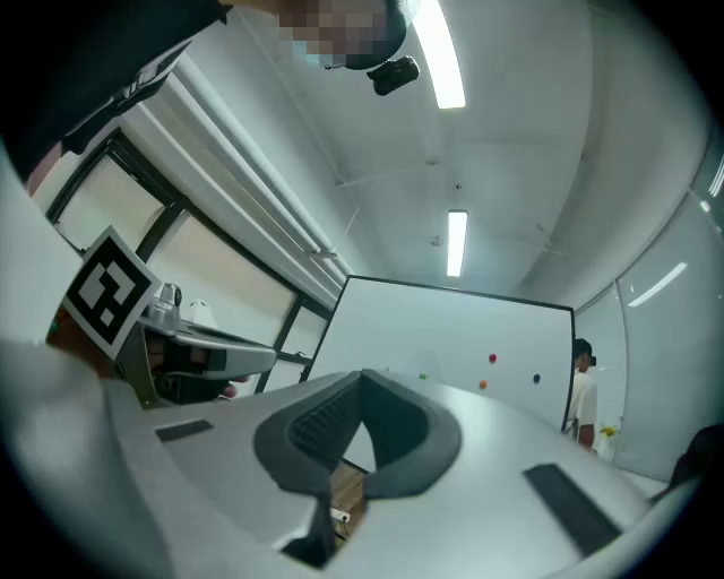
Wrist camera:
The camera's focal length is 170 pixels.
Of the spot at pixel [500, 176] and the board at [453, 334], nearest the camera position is the board at [453, 334].
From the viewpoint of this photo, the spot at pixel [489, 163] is 144.7 cm away.
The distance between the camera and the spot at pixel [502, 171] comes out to 145.0 cm.
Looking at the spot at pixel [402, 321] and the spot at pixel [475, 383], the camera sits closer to the spot at pixel [475, 383].
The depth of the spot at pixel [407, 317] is 78.9 cm.
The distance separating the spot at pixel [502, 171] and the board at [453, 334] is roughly 214.8 cm.
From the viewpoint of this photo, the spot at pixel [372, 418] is 8.9 cm away.
